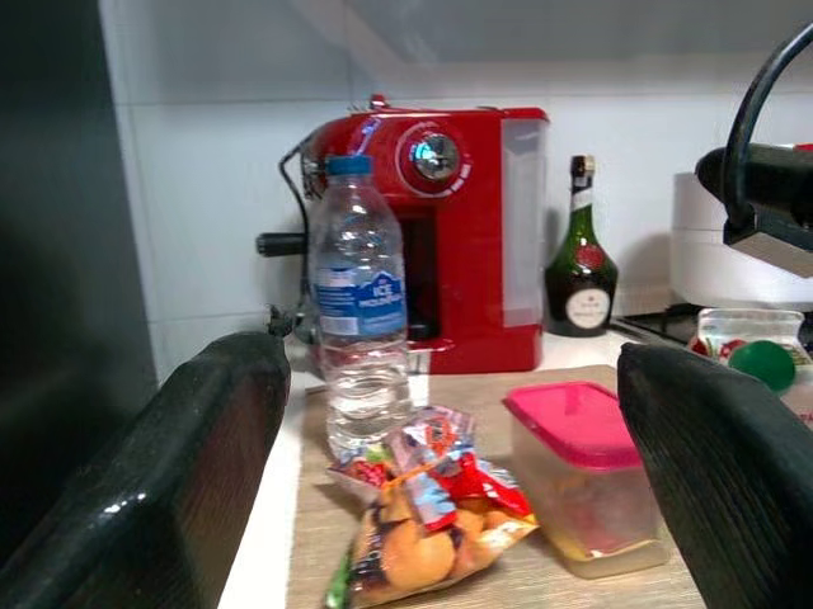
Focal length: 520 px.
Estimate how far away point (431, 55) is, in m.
0.70
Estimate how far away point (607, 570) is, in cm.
24.9
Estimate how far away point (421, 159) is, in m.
0.50
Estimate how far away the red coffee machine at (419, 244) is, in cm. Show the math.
Physical size ≈ 25.0 cm
Edges: (416, 360), (423, 109)
Apparent size = sqrt((423 - 416)^2 + (360 - 109)^2) = 251 px
Depth = focal length * physical size / apparent size = 520 * 25.0 / 251 = 51.8 cm
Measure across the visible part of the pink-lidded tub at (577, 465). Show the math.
Physical size ≈ 10.4 cm
Edges: (548, 385), (617, 574)
Apparent size = sqrt((617 - 548)^2 + (574 - 385)^2) = 201 px
